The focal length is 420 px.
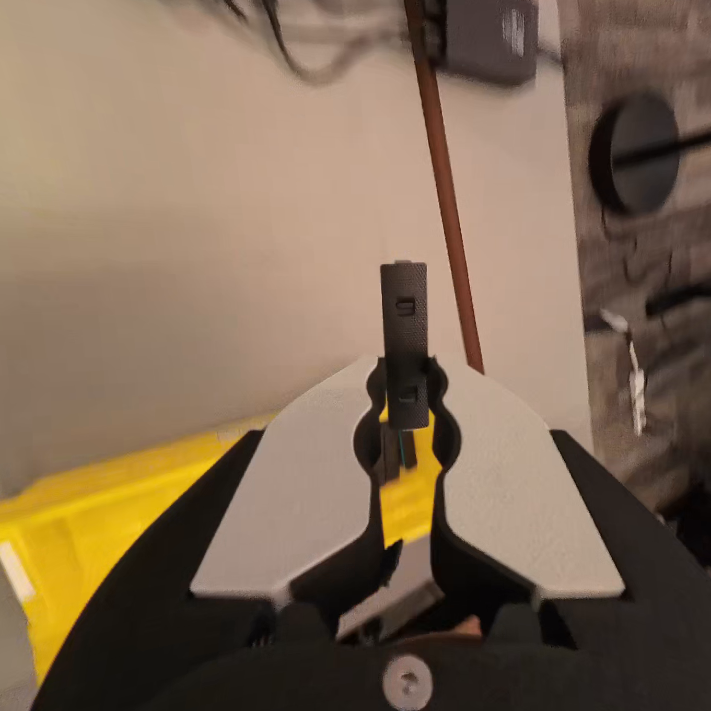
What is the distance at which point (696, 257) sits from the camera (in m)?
1.61

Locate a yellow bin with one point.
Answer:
(123, 510)

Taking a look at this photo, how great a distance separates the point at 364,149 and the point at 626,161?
53.31 inches

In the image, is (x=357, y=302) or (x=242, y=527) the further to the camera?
(x=357, y=302)

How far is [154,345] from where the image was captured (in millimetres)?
326

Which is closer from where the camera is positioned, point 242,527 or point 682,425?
point 242,527

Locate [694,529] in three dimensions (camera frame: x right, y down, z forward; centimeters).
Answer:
(160.0, 82.4, 172.5)

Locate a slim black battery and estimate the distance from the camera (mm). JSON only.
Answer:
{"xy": [404, 342], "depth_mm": 141}

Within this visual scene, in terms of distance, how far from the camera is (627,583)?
0.06 metres

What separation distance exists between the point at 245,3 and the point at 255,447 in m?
0.35

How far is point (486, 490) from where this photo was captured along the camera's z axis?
0.07 m

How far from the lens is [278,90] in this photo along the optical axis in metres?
0.34

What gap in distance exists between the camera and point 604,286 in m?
1.42

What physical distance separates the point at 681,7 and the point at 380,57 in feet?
5.82

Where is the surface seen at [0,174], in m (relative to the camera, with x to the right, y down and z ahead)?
(-0.205, -0.104, 0.289)

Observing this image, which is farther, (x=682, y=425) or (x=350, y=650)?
(x=682, y=425)

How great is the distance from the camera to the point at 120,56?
304mm

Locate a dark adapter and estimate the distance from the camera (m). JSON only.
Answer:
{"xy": [487, 27], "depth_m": 0.366}

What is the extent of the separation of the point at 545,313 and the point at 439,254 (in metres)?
0.16

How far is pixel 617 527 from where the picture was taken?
65 mm
